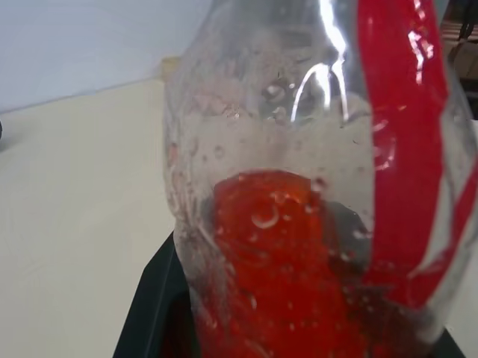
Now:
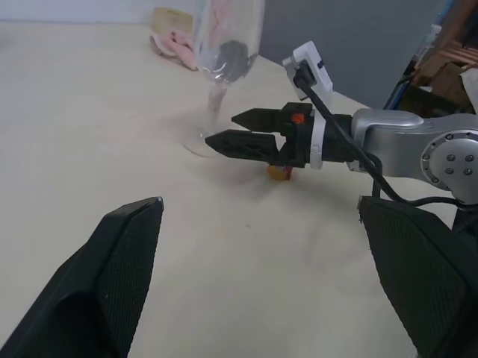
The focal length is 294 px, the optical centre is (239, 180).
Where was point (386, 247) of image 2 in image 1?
on the gripper
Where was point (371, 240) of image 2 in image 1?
on the gripper
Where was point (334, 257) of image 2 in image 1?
out of view
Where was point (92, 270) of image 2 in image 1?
on the gripper
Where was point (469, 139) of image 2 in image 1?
out of view
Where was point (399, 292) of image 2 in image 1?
on the gripper
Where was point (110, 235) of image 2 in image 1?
on the gripper
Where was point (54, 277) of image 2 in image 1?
on the gripper
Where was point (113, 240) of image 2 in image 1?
on the gripper
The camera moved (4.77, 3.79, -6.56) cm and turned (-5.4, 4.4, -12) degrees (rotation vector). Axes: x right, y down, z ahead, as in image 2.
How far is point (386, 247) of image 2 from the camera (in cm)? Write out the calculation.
Same point in image 1: it moves with the camera, so can't triangulate
Depth by eye ≈ 8.6 cm
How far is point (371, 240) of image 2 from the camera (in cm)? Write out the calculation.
Same point in image 1: it moves with the camera, so can't triangulate
Depth by eye ≈ 9.7 cm
